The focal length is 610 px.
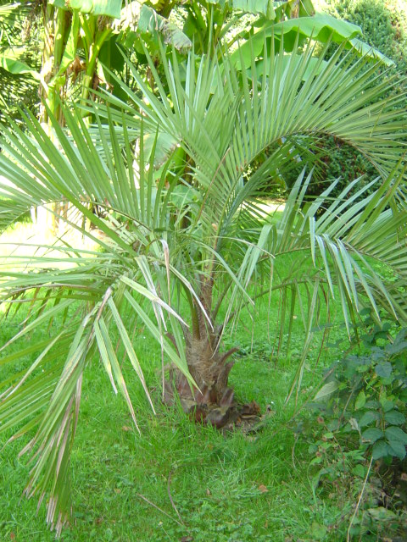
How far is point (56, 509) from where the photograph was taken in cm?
224

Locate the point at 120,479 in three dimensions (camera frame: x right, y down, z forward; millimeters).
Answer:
(-403, 1019, 2988)

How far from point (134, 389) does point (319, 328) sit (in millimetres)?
1581

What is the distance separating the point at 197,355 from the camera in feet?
11.0

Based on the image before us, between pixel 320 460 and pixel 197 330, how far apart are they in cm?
98

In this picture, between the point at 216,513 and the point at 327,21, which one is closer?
the point at 216,513

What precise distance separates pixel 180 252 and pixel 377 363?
3.21ft

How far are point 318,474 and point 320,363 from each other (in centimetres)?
189

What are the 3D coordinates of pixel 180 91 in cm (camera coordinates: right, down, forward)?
(-11, -87, 297)

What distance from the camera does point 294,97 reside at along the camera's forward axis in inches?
110

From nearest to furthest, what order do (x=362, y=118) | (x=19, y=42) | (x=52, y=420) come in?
(x=52, y=420) → (x=362, y=118) → (x=19, y=42)

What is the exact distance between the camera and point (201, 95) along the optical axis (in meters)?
3.17

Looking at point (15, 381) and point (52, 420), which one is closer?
point (52, 420)

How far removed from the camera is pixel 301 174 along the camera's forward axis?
3062mm

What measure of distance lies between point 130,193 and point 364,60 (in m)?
1.30

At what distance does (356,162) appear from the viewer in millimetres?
8367

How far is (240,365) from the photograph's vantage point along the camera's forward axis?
451 centimetres

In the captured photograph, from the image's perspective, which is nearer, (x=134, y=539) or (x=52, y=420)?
(x=52, y=420)

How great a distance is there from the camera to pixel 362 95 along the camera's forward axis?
2.86 meters

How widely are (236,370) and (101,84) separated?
5.21m

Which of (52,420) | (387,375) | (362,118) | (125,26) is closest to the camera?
(52,420)

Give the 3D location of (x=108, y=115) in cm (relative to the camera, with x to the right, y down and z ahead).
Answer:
(-34, -55, 217)

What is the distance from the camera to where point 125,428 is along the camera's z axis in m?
3.44
